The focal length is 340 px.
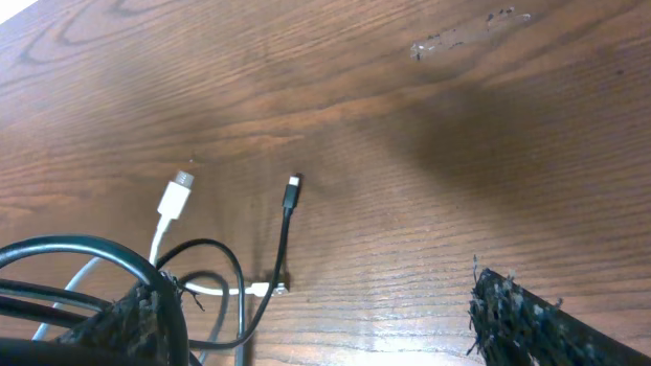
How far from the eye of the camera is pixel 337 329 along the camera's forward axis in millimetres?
242

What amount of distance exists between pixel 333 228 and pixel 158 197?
0.620 ft

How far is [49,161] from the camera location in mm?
419

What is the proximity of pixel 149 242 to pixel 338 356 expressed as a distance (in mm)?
212

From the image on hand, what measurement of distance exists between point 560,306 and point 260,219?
21.4 centimetres

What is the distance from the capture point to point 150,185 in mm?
342

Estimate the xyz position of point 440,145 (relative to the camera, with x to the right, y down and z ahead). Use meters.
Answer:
(0.081, -0.026, 0.241)

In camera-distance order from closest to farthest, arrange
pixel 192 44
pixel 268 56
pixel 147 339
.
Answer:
pixel 147 339 → pixel 268 56 → pixel 192 44

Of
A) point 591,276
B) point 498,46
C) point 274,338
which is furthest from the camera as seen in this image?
point 274,338

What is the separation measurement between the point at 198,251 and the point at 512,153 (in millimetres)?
262

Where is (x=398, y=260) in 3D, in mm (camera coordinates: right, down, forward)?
(50, 54, 236)

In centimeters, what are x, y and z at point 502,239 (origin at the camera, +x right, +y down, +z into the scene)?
(11.2, 3.6, 21.4)

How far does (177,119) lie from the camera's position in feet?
1.135

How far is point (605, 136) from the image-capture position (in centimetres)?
20.5

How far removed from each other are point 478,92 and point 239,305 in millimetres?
243

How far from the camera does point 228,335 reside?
27.4 cm

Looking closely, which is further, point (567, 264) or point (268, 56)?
point (268, 56)

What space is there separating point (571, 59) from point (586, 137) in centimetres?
5.3

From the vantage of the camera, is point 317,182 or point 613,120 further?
point 317,182

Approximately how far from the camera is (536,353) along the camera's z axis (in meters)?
0.071

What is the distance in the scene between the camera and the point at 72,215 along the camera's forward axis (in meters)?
0.379

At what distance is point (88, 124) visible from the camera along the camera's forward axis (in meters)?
0.402

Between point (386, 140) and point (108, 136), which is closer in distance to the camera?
point (386, 140)
